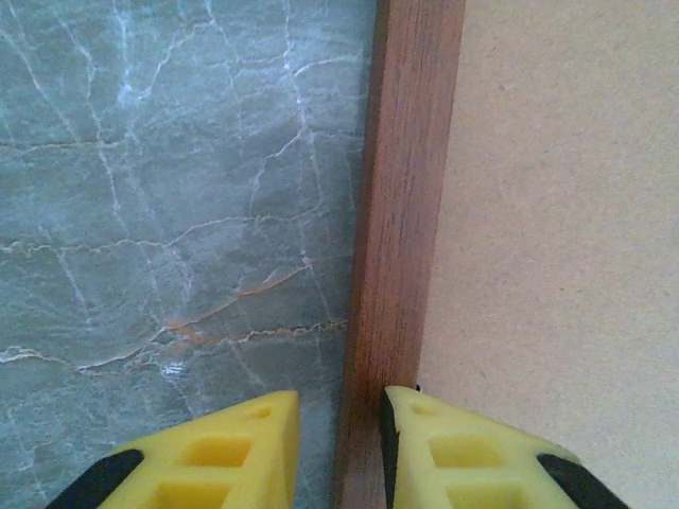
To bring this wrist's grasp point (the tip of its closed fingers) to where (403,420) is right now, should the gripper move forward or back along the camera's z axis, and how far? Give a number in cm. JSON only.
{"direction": "back", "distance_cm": 2.0}

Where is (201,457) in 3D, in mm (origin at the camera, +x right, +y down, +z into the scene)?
(-23, 35, 72)

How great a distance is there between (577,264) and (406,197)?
0.054m

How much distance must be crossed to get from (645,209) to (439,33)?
7.1 cm

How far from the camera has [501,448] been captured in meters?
0.065

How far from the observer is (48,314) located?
0.324ft

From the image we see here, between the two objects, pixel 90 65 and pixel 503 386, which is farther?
pixel 503 386

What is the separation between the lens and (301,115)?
95 mm

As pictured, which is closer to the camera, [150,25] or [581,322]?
[150,25]

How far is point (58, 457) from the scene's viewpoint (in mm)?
106

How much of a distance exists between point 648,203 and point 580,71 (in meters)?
0.039

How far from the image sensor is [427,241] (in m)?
0.091

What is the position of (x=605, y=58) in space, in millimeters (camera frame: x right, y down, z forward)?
(64, -47, 98)

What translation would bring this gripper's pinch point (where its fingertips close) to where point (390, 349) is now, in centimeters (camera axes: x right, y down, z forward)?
(1.2, -1.3, 0.2)

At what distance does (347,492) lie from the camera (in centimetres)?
10.2

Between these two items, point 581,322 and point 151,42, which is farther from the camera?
point 581,322

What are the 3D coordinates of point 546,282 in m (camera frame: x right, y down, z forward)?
(0.055, 0.007, 0.108)

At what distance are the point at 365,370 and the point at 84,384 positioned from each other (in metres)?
0.070

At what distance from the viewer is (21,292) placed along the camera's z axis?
3.82 inches

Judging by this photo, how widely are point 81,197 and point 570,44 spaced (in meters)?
0.118

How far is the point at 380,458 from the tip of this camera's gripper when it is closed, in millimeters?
20

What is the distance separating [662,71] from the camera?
0.100 m

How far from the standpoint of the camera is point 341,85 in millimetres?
94

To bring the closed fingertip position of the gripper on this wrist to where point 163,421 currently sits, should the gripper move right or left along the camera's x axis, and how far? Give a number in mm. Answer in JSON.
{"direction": "left", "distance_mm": 45}

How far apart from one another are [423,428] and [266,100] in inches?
2.95
